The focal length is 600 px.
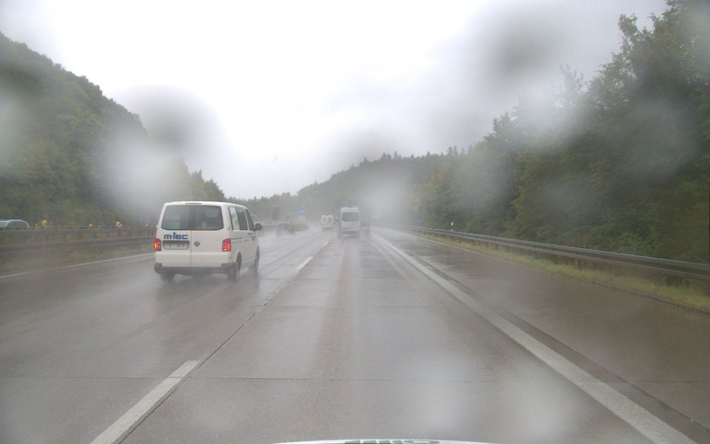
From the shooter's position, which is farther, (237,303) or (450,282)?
(450,282)

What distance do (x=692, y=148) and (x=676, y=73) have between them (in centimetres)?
401

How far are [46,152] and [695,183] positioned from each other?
7491 cm

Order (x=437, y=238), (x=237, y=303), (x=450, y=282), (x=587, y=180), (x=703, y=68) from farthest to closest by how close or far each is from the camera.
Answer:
1. (x=437, y=238)
2. (x=587, y=180)
3. (x=703, y=68)
4. (x=450, y=282)
5. (x=237, y=303)

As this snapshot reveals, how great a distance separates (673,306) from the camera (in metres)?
10.9

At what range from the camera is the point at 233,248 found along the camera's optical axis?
12.9 metres

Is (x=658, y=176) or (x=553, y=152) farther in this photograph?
(x=553, y=152)

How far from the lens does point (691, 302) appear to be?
10.5m

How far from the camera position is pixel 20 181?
2612 inches

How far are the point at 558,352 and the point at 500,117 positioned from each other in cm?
3939

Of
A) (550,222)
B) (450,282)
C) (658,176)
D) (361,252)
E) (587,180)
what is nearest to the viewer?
(450,282)

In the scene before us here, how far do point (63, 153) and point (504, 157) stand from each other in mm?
59030

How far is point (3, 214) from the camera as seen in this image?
191ft

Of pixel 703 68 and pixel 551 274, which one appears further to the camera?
pixel 703 68

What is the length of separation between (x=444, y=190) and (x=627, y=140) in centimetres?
3982

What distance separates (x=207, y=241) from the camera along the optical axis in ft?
42.0

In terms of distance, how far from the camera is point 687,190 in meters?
20.2

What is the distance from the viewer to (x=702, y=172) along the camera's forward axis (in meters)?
20.3

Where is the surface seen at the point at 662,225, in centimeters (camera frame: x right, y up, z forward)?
(1059, -22, 2096)

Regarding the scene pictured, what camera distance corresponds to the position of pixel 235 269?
1405 centimetres

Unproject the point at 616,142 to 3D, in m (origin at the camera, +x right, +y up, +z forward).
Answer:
(10.47, 2.96, 24.46)

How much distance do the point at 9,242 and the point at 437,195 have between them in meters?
54.8

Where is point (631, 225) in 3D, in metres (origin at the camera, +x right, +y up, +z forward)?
(10.26, -0.24, 22.60)
